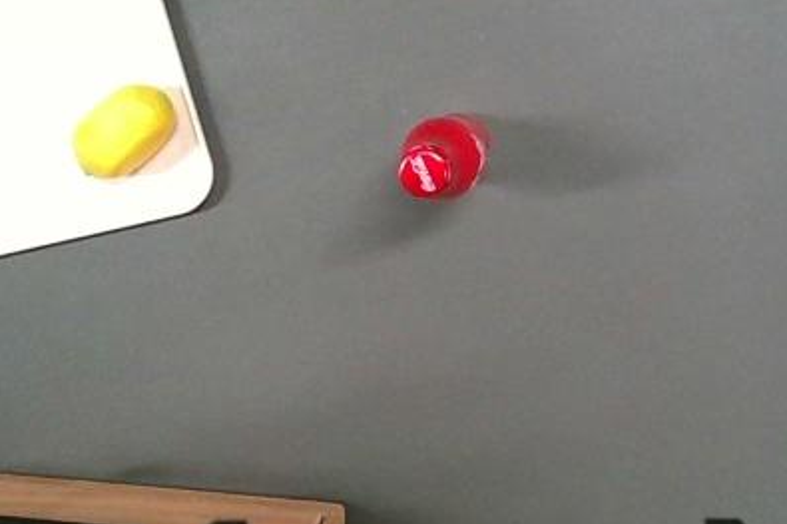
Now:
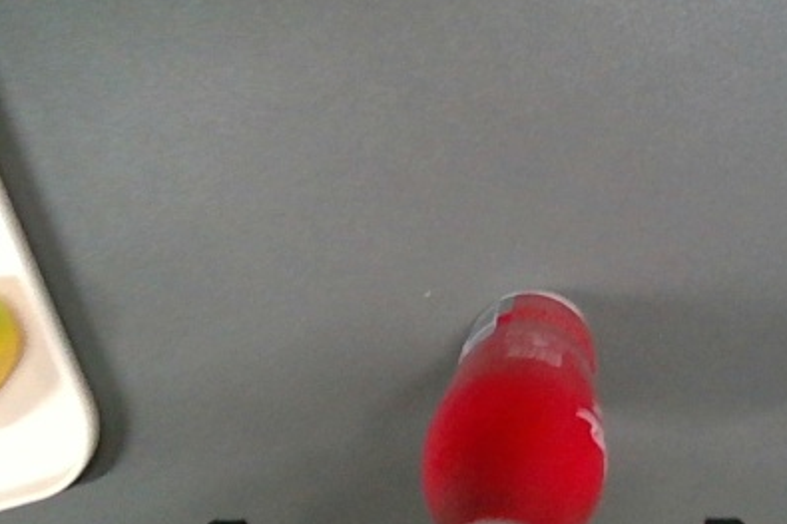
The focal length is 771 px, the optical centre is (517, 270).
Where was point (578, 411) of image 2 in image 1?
[470, 137]
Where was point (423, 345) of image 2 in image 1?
[400, 141]
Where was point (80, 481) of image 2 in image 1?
[199, 208]
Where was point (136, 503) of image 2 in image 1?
[231, 223]
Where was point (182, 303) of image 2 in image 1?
[267, 108]
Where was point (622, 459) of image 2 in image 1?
[505, 213]
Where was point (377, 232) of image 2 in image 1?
[379, 75]
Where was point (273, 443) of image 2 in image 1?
[312, 192]
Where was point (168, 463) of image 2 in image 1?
[251, 200]
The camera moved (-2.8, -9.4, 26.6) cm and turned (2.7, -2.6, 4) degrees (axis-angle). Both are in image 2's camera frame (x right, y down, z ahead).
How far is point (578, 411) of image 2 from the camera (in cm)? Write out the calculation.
Match in image 1: (470, 137)
Lens distortion: small
With the camera's turn undone = (470, 137) rotated by (-2.7, 2.6, -4) degrees = (497, 177)
Disparity in y = 177 − 411 = -234 px
Pixels from centre = 177 − 270 = -93 px
Depth = (focal length × move down − pixels from centre × move ahead) / disparity = (771 × (-9.4) − (-93) × 26.6) / (-234) = (-7247.4 − (-2473.8)) / (-234) = -4773.6 / (-234) = 20.4 cm
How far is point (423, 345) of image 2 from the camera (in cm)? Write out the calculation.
Match in image 1: (400, 141)
Lens distortion: small
With the camera's turn undone = (400, 141) rotated by (-2.7, 2.6, -4) degrees = (429, 186)
Disparity in y = 186 − 345 = -159 px
Pixels from centre = 186 − 270 = -84 px
Depth = (focal length × move down − pixels from centre × move ahead) / disparity = (771 × (-9.4) − (-84) × 26.6) / (-159) = (-7247.4 − (-2234.4)) / (-159) = -5013 / (-159) = 31.5 cm
